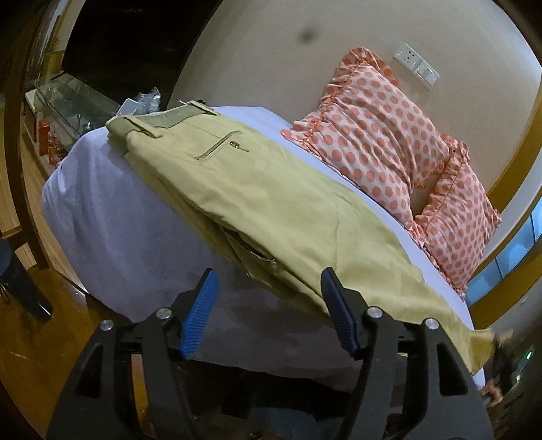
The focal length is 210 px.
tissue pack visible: No.
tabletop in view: No.
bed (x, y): x=111, y=230
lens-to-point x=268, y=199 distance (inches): 7.7
